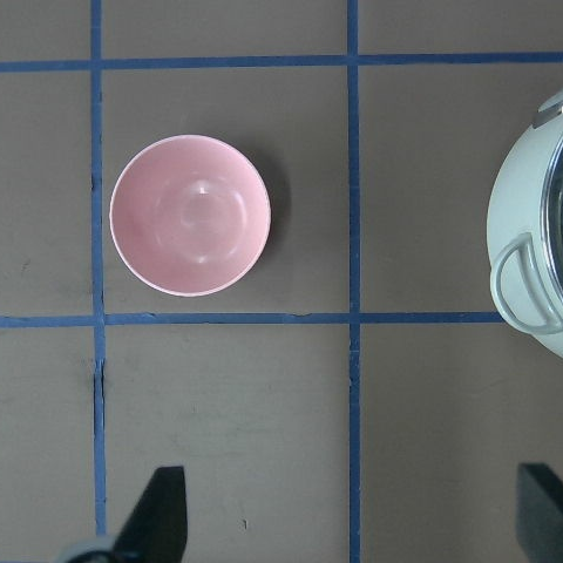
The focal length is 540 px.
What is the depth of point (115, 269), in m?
0.51
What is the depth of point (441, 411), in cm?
50.3
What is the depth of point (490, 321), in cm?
50.1
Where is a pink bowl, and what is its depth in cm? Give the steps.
Location: (189, 205)
Edges: (110, 215), (270, 215)
Apparent size = 270 - 110 = 160 px
Physical size ≈ 13.4 cm
Depth = focal length × physical size / apparent size = 540 × 13.4 / 160 = 45.2 cm
